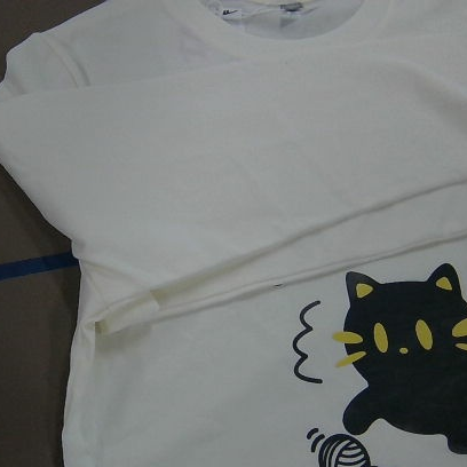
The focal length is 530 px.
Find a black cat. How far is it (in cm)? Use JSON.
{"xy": [443, 366], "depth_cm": 34.6}
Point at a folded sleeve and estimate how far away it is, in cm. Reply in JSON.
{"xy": [260, 172], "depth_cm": 37.5}
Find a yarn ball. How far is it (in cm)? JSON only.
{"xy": [342, 459], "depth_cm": 31.9}
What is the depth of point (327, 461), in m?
0.32
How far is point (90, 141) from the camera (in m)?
0.37
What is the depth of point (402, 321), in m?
0.35
